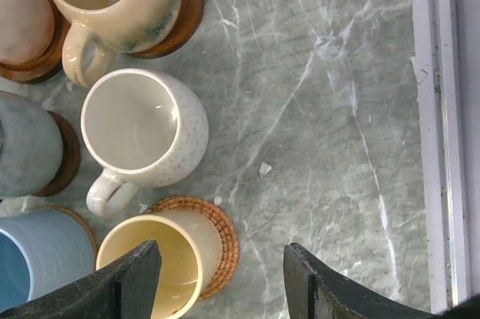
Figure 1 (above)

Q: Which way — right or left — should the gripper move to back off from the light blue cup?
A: right
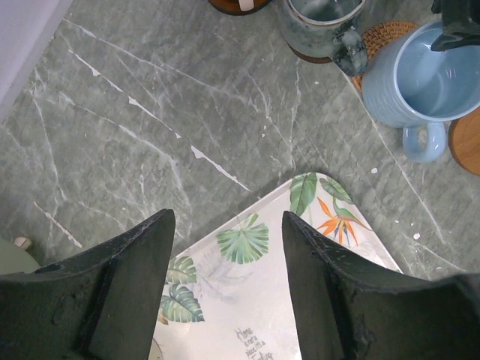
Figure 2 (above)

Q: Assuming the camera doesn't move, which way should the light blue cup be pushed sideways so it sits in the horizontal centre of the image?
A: left
